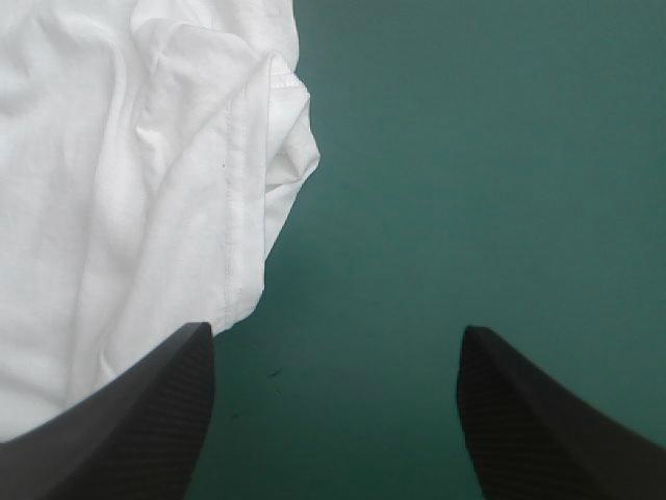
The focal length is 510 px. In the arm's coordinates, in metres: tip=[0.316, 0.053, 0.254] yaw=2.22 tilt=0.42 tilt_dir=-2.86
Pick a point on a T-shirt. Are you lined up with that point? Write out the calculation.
T-shirt: at (158, 150)
Where the gripper would land: (283, 290)
Offset right in the picture ≈ -0.069 m
Offset up in the picture ≈ 0.075 m
Picture right, in the arm's axes = (cos(yaw), sin(yaw)) = (cos(2.22), sin(2.22)) = (-0.605, 0.797)
Picture up, in the arm's axes = (-sin(yaw), cos(yaw)) = (-0.797, -0.605)
Move = offset right × picture right + offset up × picture up = -0.069 × (-0.605, 0.797) + 0.075 × (-0.797, -0.605) = (-0.018, -0.100) m
Target = tip + move = (0.316, 0.053) + (-0.018, -0.100) = (0.298, -0.047) m
Distance to move = √((-0.018)² + (-0.100)²) = 0.102 m
Lined up (within 0.02 m)? 0.102 ≥ 0.02, so no
